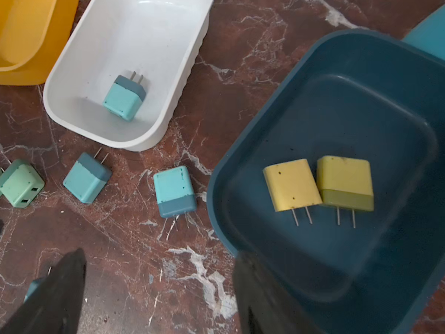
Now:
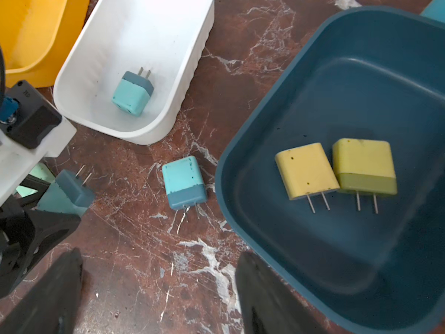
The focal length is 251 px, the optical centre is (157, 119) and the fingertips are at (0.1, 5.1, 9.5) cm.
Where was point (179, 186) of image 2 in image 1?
[171, 196]
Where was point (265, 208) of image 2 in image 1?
[252, 219]
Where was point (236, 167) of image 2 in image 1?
[226, 179]
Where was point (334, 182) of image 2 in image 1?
[317, 197]
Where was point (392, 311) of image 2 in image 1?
[367, 319]
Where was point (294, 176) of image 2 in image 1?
[280, 190]
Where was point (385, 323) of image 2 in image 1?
[360, 331]
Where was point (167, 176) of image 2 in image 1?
[158, 185]
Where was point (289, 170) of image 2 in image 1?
[276, 184]
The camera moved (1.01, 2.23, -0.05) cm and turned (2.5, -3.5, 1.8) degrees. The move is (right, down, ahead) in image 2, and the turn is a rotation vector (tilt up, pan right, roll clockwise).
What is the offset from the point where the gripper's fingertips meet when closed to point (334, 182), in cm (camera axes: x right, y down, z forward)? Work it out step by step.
Match in image 1: (317, 197)
Lens distortion: small
Without the rotation = (317, 197) rotated by (-2.5, 3.5, -1.8) degrees = (345, 207)
Shift in y = 207 - 182 = 25 px
Pixels from centre = 207 - 119 = 88 px
Depth = (focal length * move down - pixels from centre * move ahead) / shift = (251 * 2.23 - 88 * (-0.05)) / 25 = (559.73 - (-4.4)) / 25 = 564.13 / 25 = 22.6 cm
Right of the camera: about 16.0 cm
Down from the camera: about 5.3 cm
Offset = (right, down, depth) - fingertips = (16.0, 5.3, 22.6) - (0.1, 5.1, 9.5) = (15.9, 0.2, 13.1) cm
Between the fingers? no
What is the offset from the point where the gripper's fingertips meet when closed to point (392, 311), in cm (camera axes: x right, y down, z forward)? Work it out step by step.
Match in image 1: (367, 319)
Lens distortion: small
Without the rotation = (367, 319) rotated by (-2.5, 3.5, -1.8) degrees = (411, 342)
Shift in y = 342 - 311 = 31 px
Pixels from centre = 342 - 119 = 223 px
Depth = (focal length * move down - pixels from centre * move ahead) / shift = (251 * 2.23 - 223 * (-0.05)) / 31 = (559.73 - (-11.15)) / 31 = 570.88 / 31 = 18.4 cm
Right of the camera: about 17.3 cm
Down from the camera: about 13.1 cm
Offset = (right, down, depth) - fingertips = (17.3, 13.1, 18.4) - (0.1, 5.1, 9.5) = (17.2, 8.0, 8.9) cm
Between the fingers? no
